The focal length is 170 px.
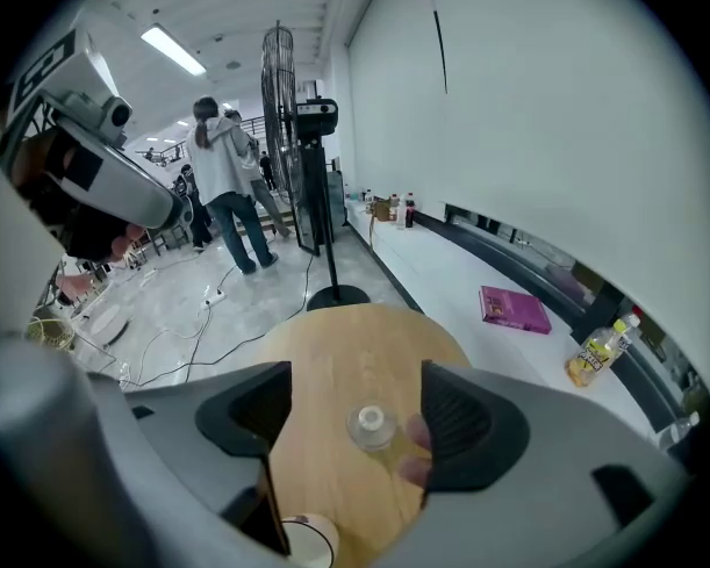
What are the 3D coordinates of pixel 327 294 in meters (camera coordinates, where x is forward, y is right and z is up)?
(1.174, -0.187, -0.071)

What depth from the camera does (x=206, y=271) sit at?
5.440 ft

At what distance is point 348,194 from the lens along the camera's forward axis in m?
2.289

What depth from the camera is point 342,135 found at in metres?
1.859

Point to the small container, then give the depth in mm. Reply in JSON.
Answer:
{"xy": [370, 426], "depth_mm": 173}

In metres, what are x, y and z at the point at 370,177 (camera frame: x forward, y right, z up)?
(1.700, 0.163, 1.142)

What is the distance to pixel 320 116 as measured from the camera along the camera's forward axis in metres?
0.511

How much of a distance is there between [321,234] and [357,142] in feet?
4.190

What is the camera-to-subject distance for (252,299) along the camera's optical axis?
49.27 inches

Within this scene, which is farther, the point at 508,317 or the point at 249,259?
the point at 249,259

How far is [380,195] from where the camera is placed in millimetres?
1586

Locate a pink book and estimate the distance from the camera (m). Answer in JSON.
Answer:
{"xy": [515, 310], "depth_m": 0.445}

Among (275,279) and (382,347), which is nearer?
(382,347)

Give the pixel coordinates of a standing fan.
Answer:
(291,98)

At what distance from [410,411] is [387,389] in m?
0.056

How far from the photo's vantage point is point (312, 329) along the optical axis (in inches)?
16.51

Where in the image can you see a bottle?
(592, 349)

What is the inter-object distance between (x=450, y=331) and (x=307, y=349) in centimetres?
56.8

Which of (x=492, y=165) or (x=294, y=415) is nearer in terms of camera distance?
(x=294, y=415)

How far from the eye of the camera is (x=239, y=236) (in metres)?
1.397

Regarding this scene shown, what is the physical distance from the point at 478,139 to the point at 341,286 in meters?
1.110
